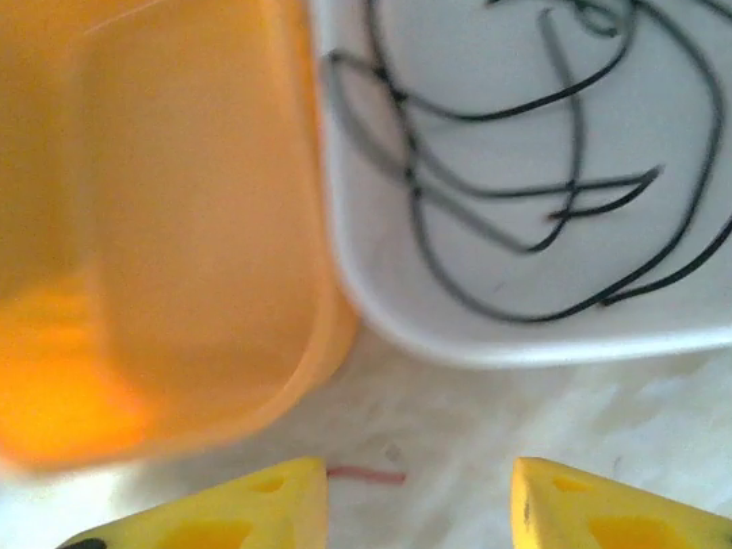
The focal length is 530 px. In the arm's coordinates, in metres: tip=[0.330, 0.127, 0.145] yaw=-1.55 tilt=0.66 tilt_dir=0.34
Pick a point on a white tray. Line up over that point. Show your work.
White tray: pixel (474, 57)
Spot straight below the gripper: (493, 421)
Offset right in the image ≈ -0.003 m
Offset up in the image ≈ 0.162 m
Image right, in the arm's axes = (cos(yaw), sin(yaw)) = (cos(-1.55), sin(-1.55)) = (0.021, -1.000)
Image up, in the arm's axes = (-sin(yaw), cos(yaw)) = (1.000, 0.021)
Move = offset right × image right + offset up × image up = -0.003 × (0.021, -1.000) + 0.162 × (1.000, 0.021) = (0.162, 0.006) m
Target = tip + move = (0.330, 0.127) + (0.162, 0.006) = (0.492, 0.133) m
Distance to move = √(0.162² + 0.006²) = 0.162 m
Lined up to begin with (within 0.02 m)? 0.162 ≥ 0.02, so no
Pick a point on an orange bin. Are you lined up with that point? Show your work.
Orange bin: pixel (164, 304)
Spot straight below the gripper: (493, 421)
Offset right in the image ≈ -0.156 m
Offset up in the image ≈ 0.053 m
Image right, in the arm's axes = (cos(yaw), sin(yaw)) = (cos(-1.55), sin(-1.55)) = (0.021, -1.000)
Image up, in the arm's axes = (-sin(yaw), cos(yaw)) = (1.000, 0.021)
Move = offset right × image right + offset up × image up = -0.156 × (0.021, -1.000) + 0.053 × (1.000, 0.021) = (0.050, 0.157) m
Target = tip + move = (0.330, 0.127) + (0.050, 0.157) = (0.380, 0.284) m
Distance to move = √(0.050² + 0.157²) = 0.165 m
Lined up (within 0.02 m)? 0.165 ≥ 0.02, so no
